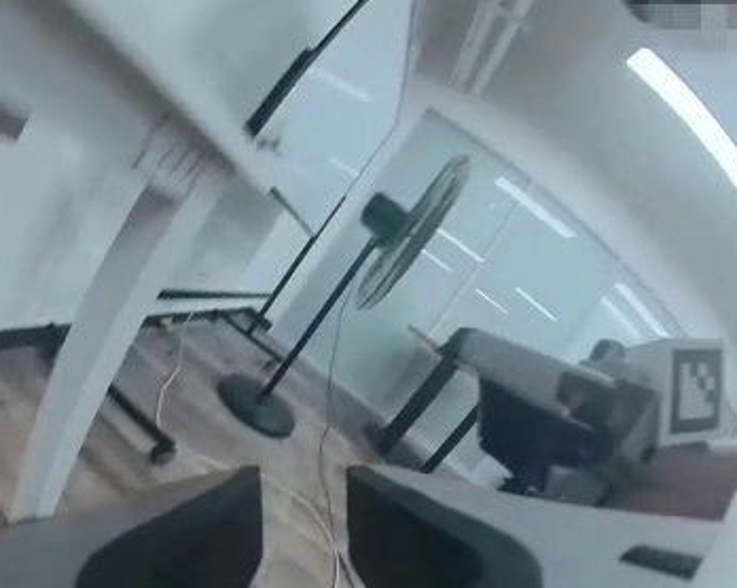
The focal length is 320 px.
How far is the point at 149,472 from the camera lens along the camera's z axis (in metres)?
0.663

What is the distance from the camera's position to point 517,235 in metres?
2.707

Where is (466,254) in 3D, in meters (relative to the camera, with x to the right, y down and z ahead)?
(0.826, -0.328, 2.694)

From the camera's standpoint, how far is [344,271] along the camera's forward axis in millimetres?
2669

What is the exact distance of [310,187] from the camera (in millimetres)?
1348

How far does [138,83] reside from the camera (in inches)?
5.52

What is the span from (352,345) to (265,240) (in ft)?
3.741

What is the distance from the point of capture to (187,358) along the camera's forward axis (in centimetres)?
133.6

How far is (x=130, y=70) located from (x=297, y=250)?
112.90 inches

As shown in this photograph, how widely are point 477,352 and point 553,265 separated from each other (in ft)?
9.695

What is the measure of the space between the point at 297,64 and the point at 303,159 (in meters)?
0.404

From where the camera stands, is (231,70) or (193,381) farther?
(193,381)

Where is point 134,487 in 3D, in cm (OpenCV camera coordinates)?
(-57.6, 49.9, 58.9)

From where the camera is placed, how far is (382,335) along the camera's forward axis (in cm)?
266.0

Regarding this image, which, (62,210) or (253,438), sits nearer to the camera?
(62,210)

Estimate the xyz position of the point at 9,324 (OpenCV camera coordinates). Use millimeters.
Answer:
(-987, 73, 547)

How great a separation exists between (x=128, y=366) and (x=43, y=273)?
1.626ft

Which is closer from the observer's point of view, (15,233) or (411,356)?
(15,233)

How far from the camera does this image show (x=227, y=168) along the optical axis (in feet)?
0.924

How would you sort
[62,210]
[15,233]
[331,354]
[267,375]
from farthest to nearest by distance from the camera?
[331,354], [267,375], [62,210], [15,233]

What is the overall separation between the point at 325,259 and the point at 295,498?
1.970 meters

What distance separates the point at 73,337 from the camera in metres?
0.254

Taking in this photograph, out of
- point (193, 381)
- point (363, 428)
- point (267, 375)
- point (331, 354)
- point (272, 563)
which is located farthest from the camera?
point (331, 354)
